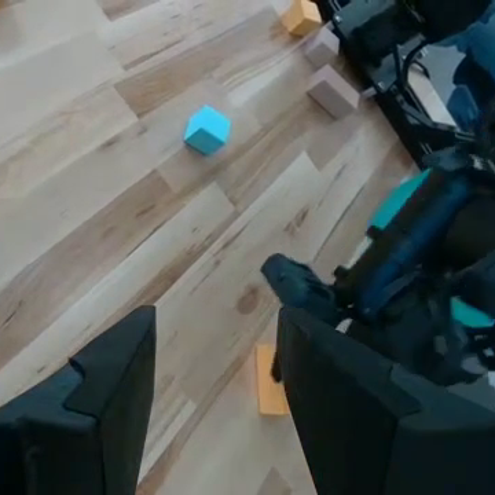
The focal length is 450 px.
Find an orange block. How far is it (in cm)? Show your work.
Location: (270, 391)
Edge pixels: (267, 344), (274, 414)
Apparent span = √((274 - 267)² + (414 - 344)²) = 70 px
Real span ≈ 6.3 cm
Depth = focal length × real span / apparent span = 450 × 6.3 / 70 = 40.5 cm
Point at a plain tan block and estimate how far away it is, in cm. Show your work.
Location: (334, 94)
Edge pixels: (314, 74), (352, 112)
Apparent span = √((352 - 314)² + (112 - 74)²) = 54 px
Real span ≈ 6.8 cm
Depth = focal length × real span / apparent span = 450 × 6.8 / 54 = 56.7 cm
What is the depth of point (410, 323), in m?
0.307
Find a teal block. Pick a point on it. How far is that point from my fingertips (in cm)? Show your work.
Where the fingertips would meet: pixel (224, 329), depth ≈ 11.0 cm
Teal block: pixel (209, 125), depth ≈ 41.7 cm
Forward = object depth - fingertip depth = 41.7 - 11.0 = 30.7 cm
Right of the fingertips ≈ 1.5 cm
Down from the fingertips ≈ -13.7 cm
Straight-line distance = √(forward² + right² + down²) = √(30.7² + 1.5² + (-13.7)²) = 33.7 cm
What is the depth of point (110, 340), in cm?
8.4
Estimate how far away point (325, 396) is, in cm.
8.1
